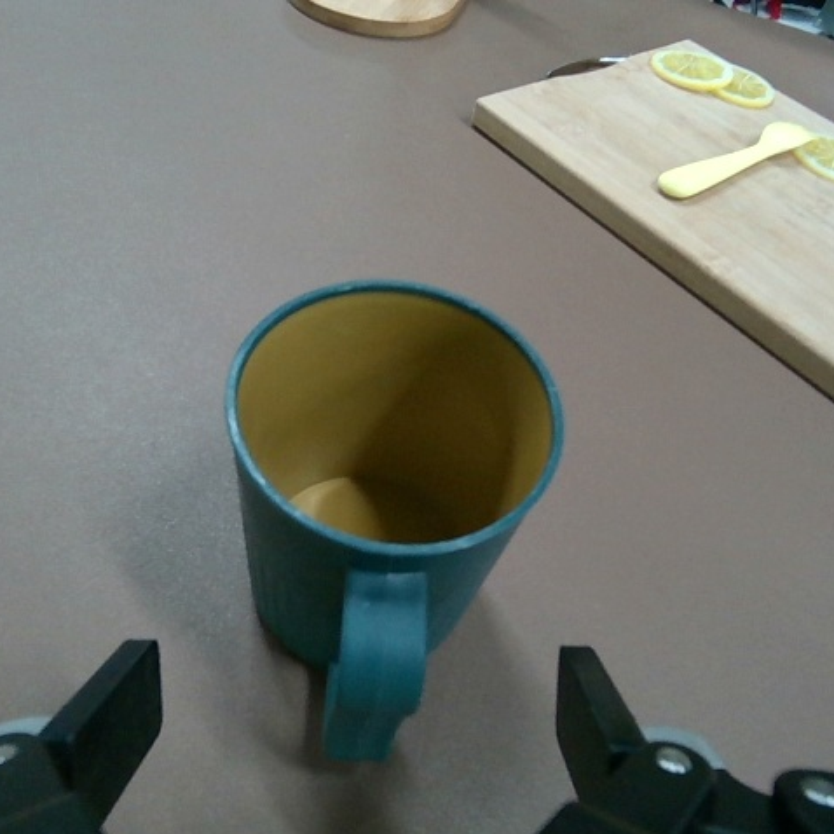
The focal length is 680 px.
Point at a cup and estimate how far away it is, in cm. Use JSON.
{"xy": [389, 435], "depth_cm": 23.8}
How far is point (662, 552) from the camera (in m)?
0.261
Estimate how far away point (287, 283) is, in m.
0.321
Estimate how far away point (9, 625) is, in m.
0.209
